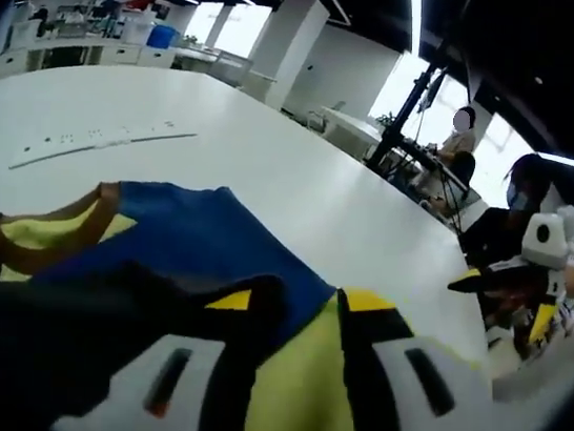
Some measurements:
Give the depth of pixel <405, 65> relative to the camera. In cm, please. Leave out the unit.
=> 334.3
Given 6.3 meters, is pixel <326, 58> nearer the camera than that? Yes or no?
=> Yes.
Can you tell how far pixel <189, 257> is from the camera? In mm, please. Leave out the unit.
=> 145
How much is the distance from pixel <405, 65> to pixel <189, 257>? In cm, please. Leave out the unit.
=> 511.6
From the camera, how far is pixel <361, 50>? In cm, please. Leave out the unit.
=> 356.2
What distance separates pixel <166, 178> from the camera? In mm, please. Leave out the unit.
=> 201
